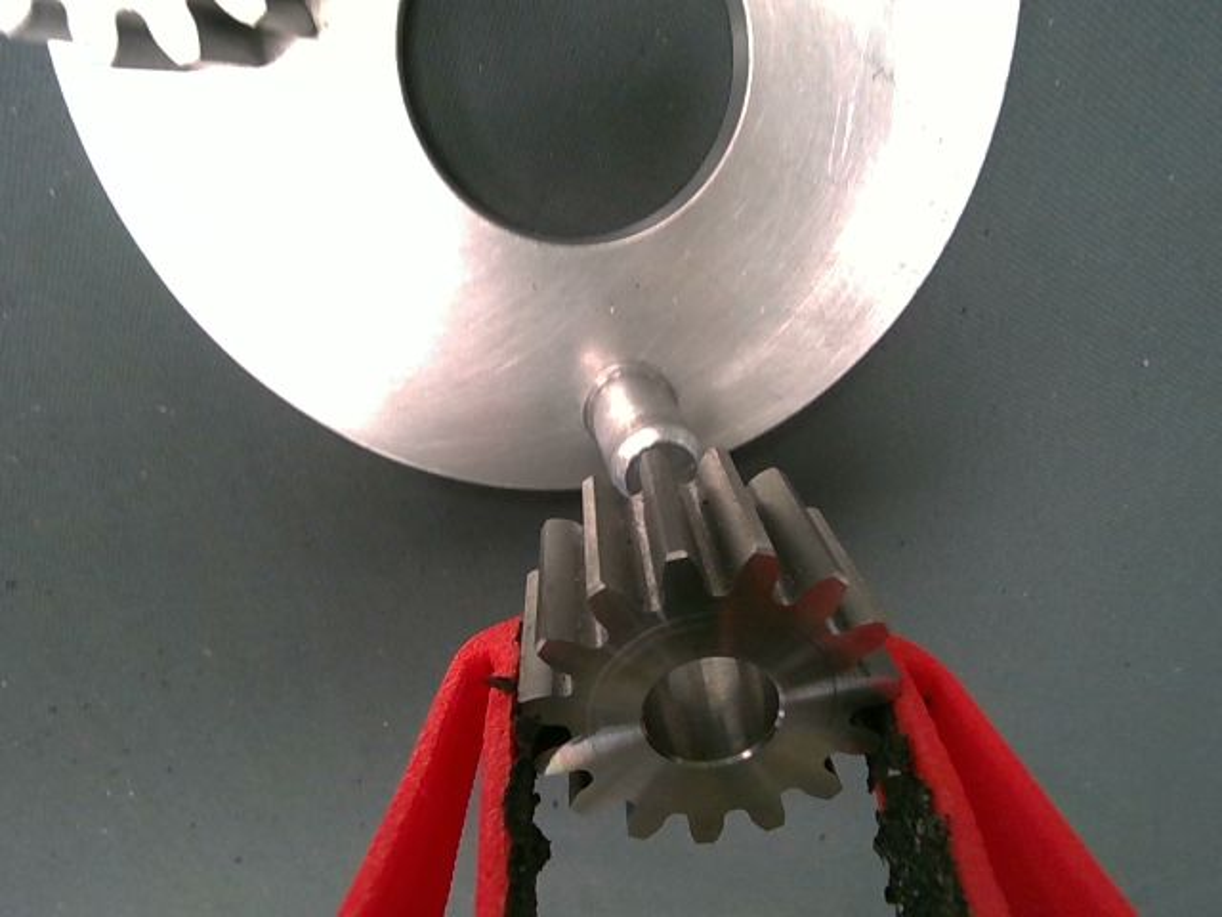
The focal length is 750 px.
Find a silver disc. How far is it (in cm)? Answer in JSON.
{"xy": [277, 190], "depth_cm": 10.9}
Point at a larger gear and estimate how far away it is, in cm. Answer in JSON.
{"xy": [701, 631], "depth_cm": 7.5}
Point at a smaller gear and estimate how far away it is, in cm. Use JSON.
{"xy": [125, 33], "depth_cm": 7.6}
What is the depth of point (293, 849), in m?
0.177
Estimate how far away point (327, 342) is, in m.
0.121
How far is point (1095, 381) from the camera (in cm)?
15.9
